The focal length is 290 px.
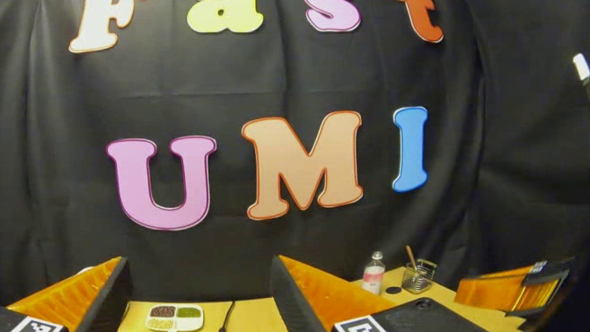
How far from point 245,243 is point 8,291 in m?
0.726

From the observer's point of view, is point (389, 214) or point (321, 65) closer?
point (321, 65)

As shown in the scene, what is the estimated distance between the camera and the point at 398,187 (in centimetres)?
85.7

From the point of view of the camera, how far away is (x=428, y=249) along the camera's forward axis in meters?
0.877

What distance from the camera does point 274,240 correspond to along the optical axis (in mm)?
791

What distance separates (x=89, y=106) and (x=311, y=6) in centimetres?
74.0

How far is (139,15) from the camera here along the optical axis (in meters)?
0.637

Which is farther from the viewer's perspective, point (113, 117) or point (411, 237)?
point (411, 237)

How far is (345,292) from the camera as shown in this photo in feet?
0.396

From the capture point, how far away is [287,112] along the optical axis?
753 millimetres

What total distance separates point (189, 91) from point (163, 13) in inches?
11.55

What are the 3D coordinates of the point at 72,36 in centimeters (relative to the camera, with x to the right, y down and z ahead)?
(-65.0, -44.7, 58.8)

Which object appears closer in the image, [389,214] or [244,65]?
[244,65]

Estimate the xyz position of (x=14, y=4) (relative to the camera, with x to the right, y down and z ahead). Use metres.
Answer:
(-0.872, -0.599, 0.446)

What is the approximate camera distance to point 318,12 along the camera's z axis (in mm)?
755

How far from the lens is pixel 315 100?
769mm

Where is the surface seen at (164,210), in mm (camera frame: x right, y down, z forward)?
(-333, 142, 693)

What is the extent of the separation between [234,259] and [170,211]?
9.53 inches

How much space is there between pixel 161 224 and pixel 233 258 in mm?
231

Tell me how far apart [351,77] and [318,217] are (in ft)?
1.502

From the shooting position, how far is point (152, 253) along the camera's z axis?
69.5 cm
